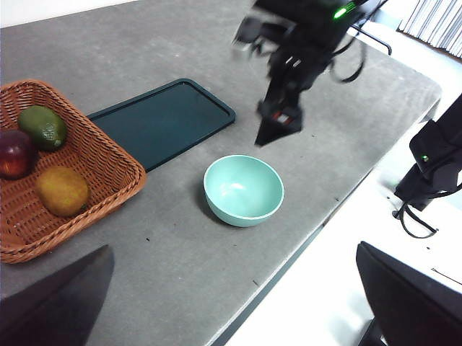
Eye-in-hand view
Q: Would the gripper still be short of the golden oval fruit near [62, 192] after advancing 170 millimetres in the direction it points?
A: Yes.
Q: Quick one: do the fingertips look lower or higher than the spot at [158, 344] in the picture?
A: The fingertips are higher in the picture.
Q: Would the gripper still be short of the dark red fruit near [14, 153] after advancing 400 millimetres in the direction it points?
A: No.
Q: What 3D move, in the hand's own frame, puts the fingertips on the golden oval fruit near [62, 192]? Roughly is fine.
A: The hand-frame displacement from the fingertips to the golden oval fruit near [62, 192] is 22 centimetres to the left, 10 centimetres down and 28 centimetres forward.
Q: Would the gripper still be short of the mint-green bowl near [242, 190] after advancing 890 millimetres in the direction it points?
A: No.
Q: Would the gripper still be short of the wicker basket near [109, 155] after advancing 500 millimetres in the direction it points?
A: No.
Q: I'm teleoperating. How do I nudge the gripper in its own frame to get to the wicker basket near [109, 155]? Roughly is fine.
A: In the end effector's own frame, reaching the wicker basket near [109, 155] takes a move of 18 centimetres to the left, 7 centimetres down and 35 centimetres forward.
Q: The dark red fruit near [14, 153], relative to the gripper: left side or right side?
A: Left.
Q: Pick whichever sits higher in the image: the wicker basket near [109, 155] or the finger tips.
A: In the image, the wicker basket near [109, 155] appears higher than the finger tips.
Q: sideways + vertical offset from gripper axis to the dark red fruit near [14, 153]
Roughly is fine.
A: Move 30 centimetres to the left and 6 centimetres down.
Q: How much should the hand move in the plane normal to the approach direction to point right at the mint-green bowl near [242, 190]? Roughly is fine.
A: 1 centimetre to the right, 14 centimetres down.
